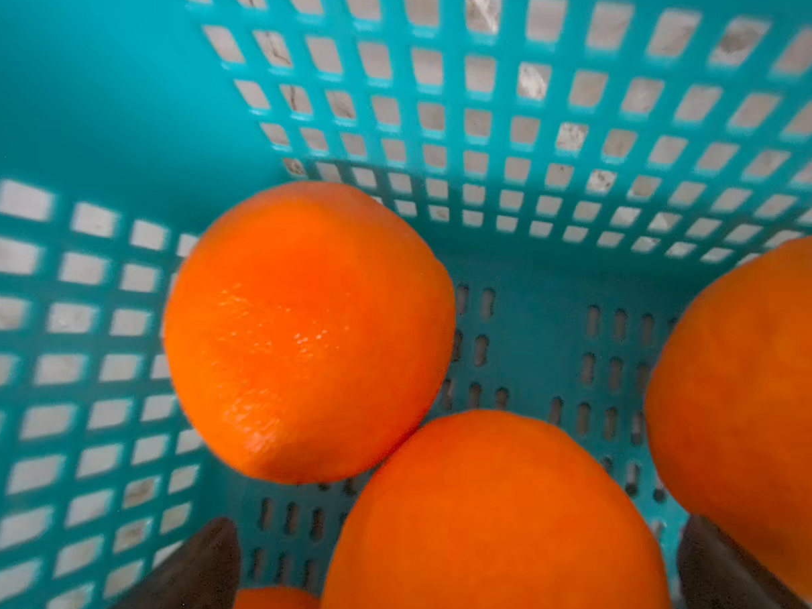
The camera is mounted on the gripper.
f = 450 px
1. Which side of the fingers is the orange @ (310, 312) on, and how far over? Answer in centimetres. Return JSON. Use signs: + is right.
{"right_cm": -3.2}
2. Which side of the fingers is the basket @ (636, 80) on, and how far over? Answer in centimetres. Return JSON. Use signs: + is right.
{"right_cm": 3.3}
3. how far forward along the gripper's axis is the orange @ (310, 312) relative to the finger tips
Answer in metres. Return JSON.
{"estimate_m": 0.019}
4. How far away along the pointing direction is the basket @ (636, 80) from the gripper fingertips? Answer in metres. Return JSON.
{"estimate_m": 0.030}
